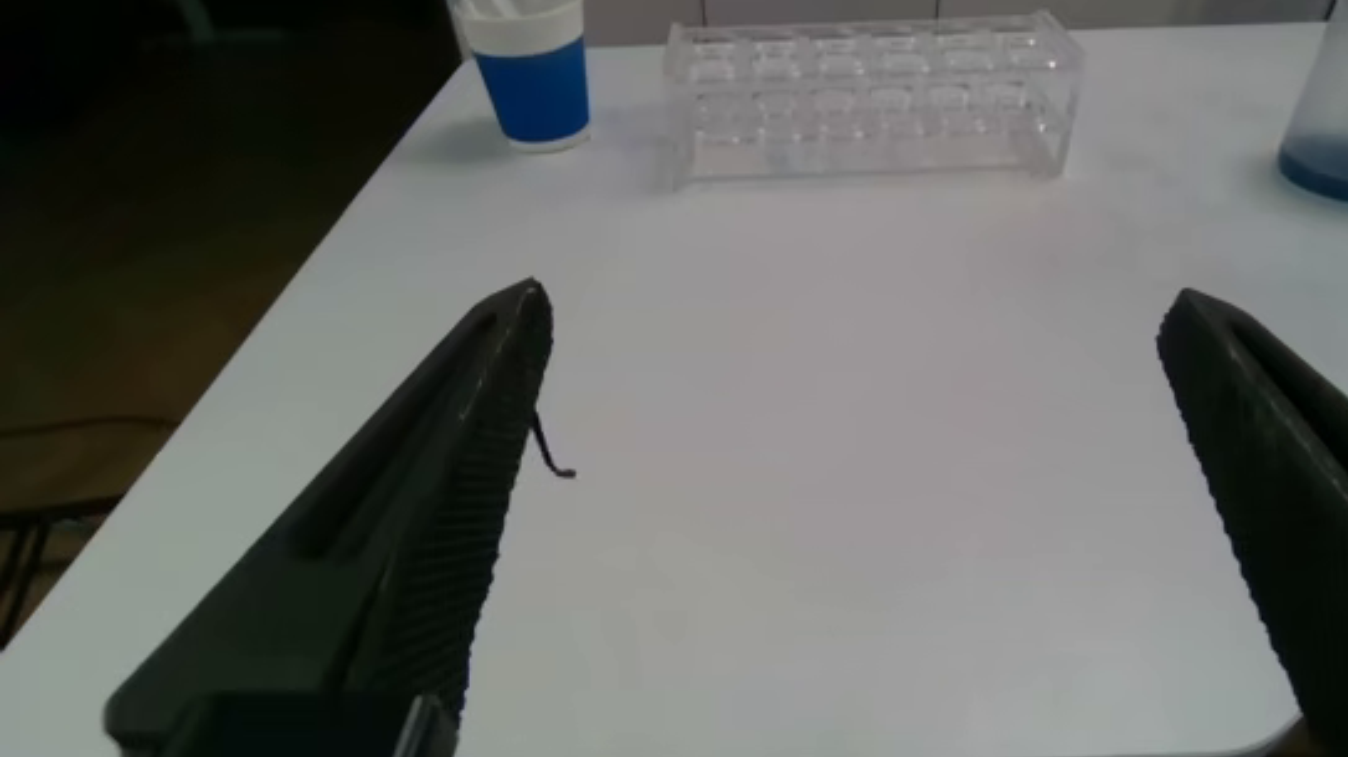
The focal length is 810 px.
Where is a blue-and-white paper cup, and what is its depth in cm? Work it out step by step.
Position in the image: (527, 45)
Edge pixels: (480, 69), (584, 63)
Size in the image = √((584 - 480)² + (69 - 63)²) = 104 px
Physical size ≈ 6.4 cm
Depth = focal length × physical size / size in the image = 810 × 6.4 / 104 = 49.8 cm
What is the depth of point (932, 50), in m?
0.484
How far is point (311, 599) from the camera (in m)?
0.069
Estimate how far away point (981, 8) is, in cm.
132.5
